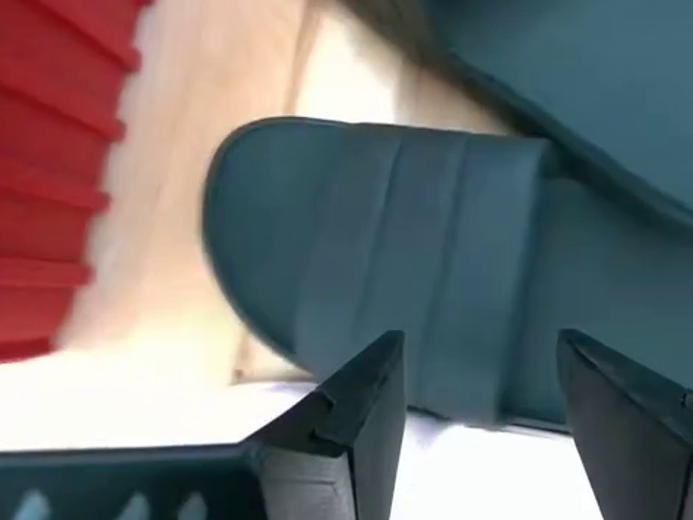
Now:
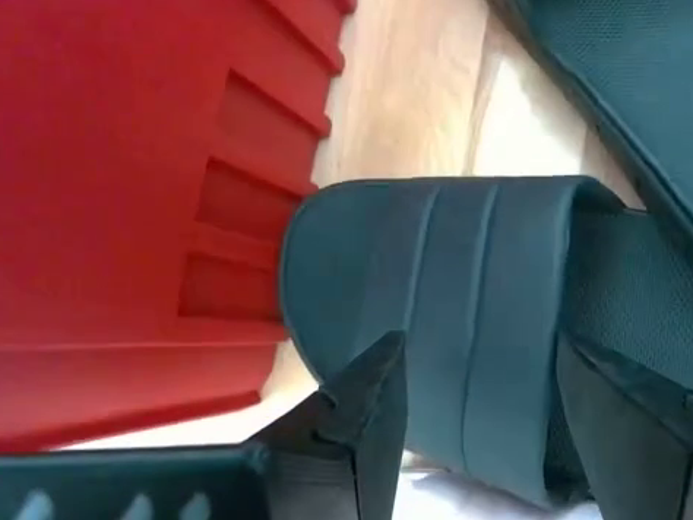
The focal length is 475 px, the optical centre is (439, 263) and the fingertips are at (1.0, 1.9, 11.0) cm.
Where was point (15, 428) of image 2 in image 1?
out of view
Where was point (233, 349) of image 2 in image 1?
[11, 292]
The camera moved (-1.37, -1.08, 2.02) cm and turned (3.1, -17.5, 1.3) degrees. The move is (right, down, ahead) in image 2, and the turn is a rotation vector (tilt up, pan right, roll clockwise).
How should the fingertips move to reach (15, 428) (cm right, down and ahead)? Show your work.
Same point in image 1: out of view, so can't triangulate
Depth ≈ 12.4 cm
Right of the camera ≈ -11.2 cm
Down from the camera ≈ 4.4 cm
From the fingertips = (right, down, depth) - fingertips = (-11.2, 4.4, 12.4) - (1.0, 1.9, 11.0) = (-12.2, 2.5, 1.4) cm
If I closed now, would that point be between the fingertips? no
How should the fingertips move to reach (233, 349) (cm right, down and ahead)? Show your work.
Same point in image 1: (11, 292)
Lens distortion: small
Without the rotation = (11, 292) rotated by (-3.1, 17.5, -1.3) degrees = (222, 317)
Parallax in y = 317 - 349 = -32 px
Pixels from centre = 317 - 263 = 54 px
Depth = (focal length * move down - pixels from centre * move ahead) / parallax = (475 * (-1.08) - 54 * 2.02) / (-32) = (-513 - 109.08) / (-32) = -622.08 / (-32) = 19.4 cm
Right of the camera = (x - centre x) * depth / focal length = (233 - 439) * 19.4 / 475 = -8.4 cm
Down from the camera = (y - centre y) * depth / focal length = (349 - 263) * 19.4 / 475 = 3.5 cm
From the fingertips = (right, down, depth) - fingertips = (-8.4, 3.5, 19.4) - (1.0, 1.9, 11.0) = (-9.4, 1.6, 8.4) cm
If I closed now, would that point be between the fingertips? no
